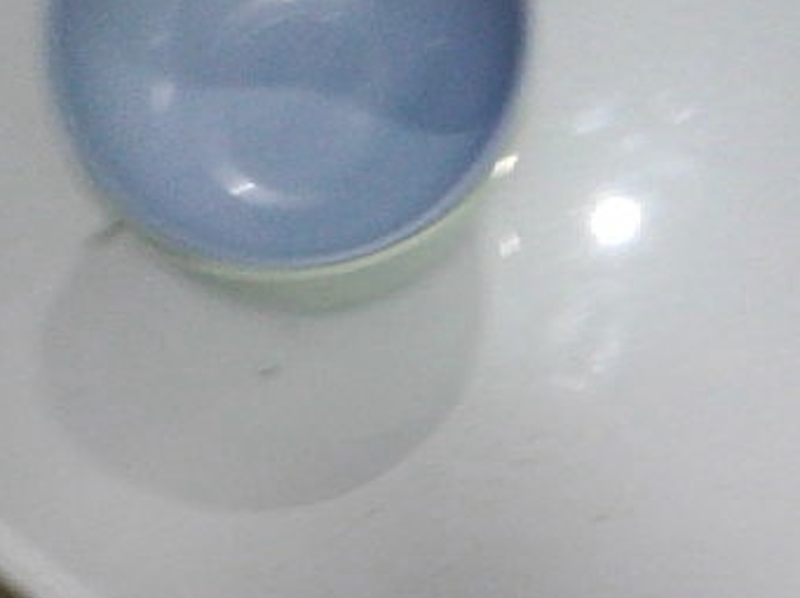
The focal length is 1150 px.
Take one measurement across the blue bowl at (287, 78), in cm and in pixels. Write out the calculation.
Real size: about 13.0 cm
Edge pixels: (57, 97), (514, 97)
Size in the image = 514 - 57 = 457 px
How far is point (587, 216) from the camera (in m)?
0.393
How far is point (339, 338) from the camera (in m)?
0.373
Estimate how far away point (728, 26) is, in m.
0.425
